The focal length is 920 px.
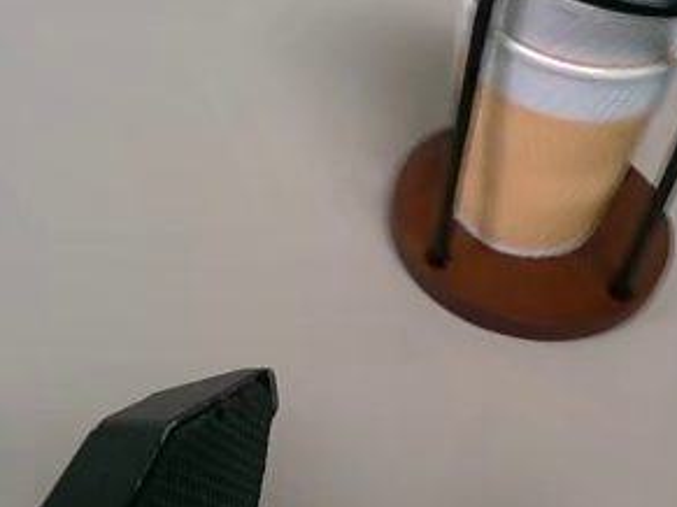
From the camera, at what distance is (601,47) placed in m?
0.245

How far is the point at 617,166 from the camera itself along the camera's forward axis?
286 millimetres

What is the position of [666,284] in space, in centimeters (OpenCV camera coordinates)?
(12.0, 1.1, 32.4)

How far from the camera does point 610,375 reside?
0.297m

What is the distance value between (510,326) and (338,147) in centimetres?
10.4

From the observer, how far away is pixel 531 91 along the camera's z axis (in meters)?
0.259

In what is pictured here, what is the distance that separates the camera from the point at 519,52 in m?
0.250

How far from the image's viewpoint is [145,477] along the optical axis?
0.236ft

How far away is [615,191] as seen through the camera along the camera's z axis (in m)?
0.307

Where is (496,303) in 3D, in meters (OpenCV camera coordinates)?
(0.053, 0.017, 0.305)

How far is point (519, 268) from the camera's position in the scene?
0.316m

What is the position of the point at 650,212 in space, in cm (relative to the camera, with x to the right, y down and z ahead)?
(10.0, -1.3, 28.6)

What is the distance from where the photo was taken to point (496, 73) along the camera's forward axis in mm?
261
